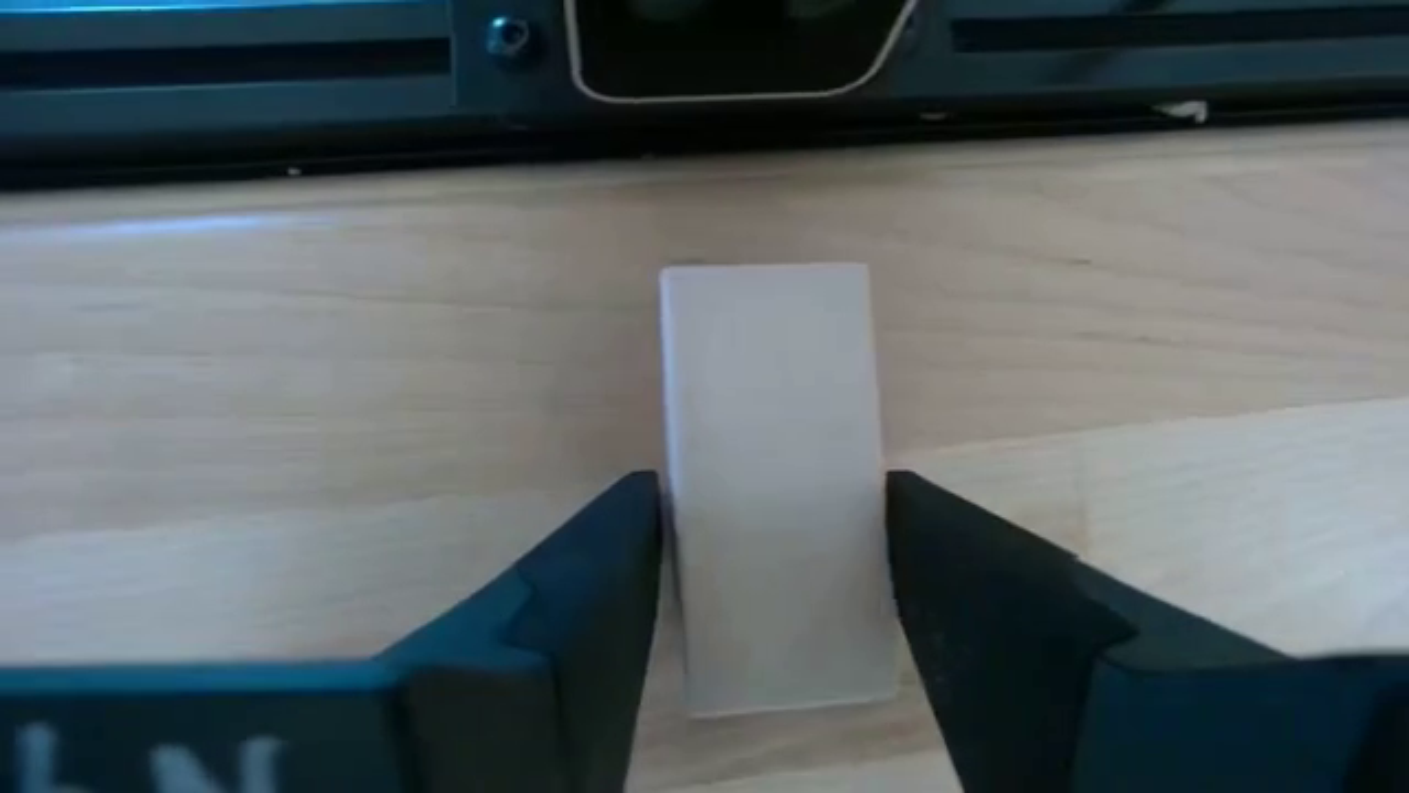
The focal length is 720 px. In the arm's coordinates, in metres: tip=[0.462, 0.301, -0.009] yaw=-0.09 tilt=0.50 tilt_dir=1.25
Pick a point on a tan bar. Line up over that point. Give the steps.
Tan bar: at (769, 476)
Going straight down, the gripper lands at: (770, 518)
Offset right in the picture ≈ -0.004 m
Offset up in the picture ≈ 0.007 m
Picture right, in the arm's axes = (cos(yaw), sin(yaw)) = (cos(-0.09), sin(-0.09)) = (0.996, -0.090)
Picture up, in the arm's axes = (-sin(yaw), cos(yaw)) = (0.090, 0.996)
Move = offset right * picture right + offset up * picture up = -0.004 * (0.996, -0.090) + 0.007 * (0.090, 0.996) = (-0.003, 0.007) m
Goal = tip + move = (0.462, 0.301) + (-0.003, 0.007) = (0.459, 0.308) m
Length of the move = sqrt((-0.003)^2 + 0.007^2) = 0.008 m
Lined up before moving (within 0.02 m)? 0.008 < 0.02, so yes
